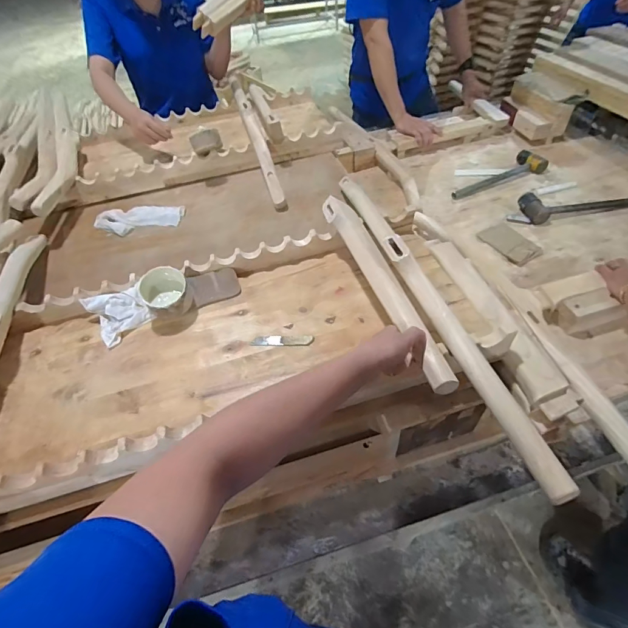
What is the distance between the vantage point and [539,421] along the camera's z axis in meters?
0.542

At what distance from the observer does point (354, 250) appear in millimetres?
665

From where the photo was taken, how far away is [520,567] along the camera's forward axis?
1.159 meters

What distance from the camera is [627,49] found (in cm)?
135.3

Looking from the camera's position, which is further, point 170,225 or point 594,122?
point 594,122

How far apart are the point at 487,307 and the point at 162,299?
565 millimetres

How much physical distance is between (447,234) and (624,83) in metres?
0.797

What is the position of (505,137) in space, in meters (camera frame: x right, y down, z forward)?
(0.676, -0.624, 1.337)

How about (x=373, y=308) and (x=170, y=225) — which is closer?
(x=373, y=308)

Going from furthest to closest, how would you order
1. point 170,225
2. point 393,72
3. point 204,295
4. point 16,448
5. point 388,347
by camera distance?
point 393,72, point 170,225, point 204,295, point 16,448, point 388,347

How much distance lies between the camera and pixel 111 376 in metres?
0.607

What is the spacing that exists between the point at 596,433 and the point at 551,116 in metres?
1.051

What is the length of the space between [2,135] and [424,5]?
54.42 inches

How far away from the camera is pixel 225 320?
2.196 feet

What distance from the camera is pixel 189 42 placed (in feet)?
4.139

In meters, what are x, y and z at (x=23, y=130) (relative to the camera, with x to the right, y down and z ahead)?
(-0.871, -0.552, 1.136)

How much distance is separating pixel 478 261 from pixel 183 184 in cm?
80.1

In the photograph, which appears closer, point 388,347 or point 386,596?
point 388,347

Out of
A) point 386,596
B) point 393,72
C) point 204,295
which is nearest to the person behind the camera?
point 204,295

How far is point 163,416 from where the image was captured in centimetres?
55.6

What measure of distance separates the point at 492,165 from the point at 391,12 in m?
0.584

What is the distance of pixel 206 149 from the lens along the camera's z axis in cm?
101.9

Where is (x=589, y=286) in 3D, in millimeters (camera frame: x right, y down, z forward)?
(566, -56, 777)
